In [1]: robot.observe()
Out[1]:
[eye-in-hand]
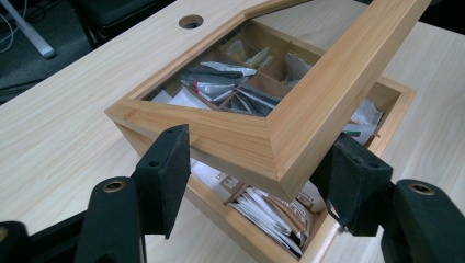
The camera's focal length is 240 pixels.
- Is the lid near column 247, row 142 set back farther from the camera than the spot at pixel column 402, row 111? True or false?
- false
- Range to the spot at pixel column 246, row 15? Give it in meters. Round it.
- 0.33 metres
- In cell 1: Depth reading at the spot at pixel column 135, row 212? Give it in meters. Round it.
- 0.06 metres
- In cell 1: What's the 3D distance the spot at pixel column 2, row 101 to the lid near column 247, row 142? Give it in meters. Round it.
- 1.65 metres
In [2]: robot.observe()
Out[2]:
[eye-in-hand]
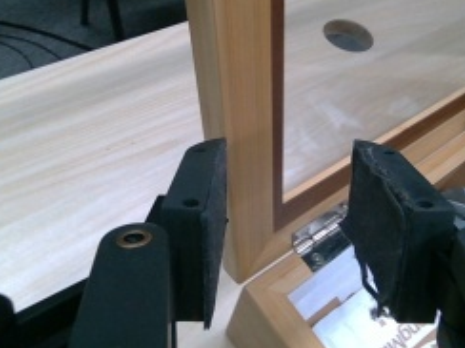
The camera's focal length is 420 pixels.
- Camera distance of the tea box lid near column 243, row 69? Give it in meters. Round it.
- 0.12 metres
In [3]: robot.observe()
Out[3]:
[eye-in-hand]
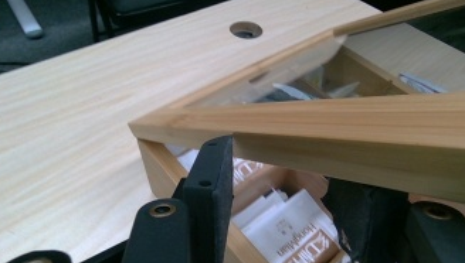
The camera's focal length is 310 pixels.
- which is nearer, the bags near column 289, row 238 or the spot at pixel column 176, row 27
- the bags near column 289, row 238
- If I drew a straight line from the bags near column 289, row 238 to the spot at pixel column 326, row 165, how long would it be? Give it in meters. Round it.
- 0.13 metres
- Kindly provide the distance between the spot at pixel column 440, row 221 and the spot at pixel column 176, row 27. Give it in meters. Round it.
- 0.45 metres
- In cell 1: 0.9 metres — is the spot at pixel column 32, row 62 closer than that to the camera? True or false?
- false
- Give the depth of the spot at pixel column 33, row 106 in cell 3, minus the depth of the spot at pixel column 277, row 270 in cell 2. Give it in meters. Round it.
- 0.17 metres
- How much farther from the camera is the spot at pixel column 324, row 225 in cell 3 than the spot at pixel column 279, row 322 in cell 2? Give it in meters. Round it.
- 0.05 metres
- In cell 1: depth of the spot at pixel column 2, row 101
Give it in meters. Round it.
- 1.23 metres
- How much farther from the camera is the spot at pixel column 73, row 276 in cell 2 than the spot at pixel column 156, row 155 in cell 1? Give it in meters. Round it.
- 0.16 metres
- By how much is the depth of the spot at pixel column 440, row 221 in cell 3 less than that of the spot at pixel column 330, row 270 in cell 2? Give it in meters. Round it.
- 0.11 metres
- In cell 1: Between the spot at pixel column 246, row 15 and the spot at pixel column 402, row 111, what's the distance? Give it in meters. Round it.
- 0.22 metres
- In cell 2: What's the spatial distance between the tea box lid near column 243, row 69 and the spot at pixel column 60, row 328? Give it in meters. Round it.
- 0.08 metres
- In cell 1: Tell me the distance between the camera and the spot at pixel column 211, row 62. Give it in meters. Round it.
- 0.28 metres
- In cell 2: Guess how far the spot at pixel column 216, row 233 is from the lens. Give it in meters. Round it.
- 0.08 metres
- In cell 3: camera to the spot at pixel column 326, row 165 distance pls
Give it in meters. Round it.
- 0.09 metres
